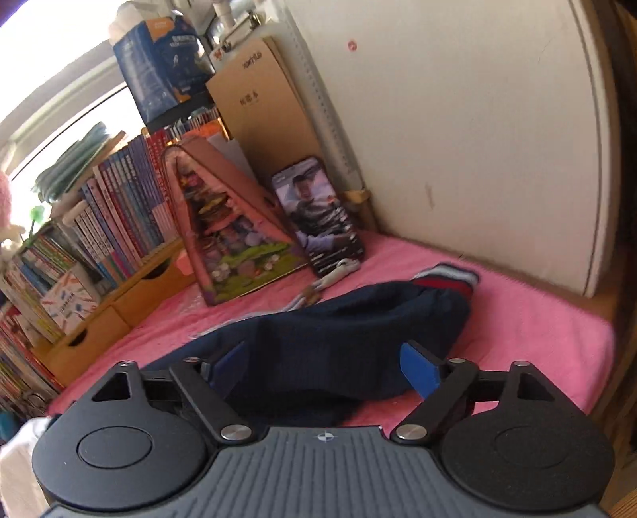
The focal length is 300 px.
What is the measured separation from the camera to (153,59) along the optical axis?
0.359 metres

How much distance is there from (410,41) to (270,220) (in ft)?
0.878

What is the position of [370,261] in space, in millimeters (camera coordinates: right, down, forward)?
(54, -18, 358)

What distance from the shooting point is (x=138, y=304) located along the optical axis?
0.487 metres

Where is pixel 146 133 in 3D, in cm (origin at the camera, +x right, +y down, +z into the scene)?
(-34.1, -27.1, 44.6)

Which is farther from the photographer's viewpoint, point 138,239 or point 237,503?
point 138,239

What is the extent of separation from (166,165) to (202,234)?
106 millimetres

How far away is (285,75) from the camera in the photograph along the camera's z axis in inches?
12.50

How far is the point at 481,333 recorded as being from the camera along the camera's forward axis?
222 mm

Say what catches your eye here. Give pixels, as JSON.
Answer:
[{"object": "striped cuff", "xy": [446, 281]}]

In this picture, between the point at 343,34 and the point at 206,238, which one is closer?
the point at 343,34

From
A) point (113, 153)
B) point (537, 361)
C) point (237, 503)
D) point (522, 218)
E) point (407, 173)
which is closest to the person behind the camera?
point (237, 503)

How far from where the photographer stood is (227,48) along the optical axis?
1.098 feet

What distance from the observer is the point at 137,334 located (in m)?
0.468

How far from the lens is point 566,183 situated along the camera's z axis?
0.166 meters

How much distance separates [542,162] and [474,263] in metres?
0.139

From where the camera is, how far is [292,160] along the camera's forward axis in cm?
40.6

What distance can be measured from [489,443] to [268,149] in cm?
44.9
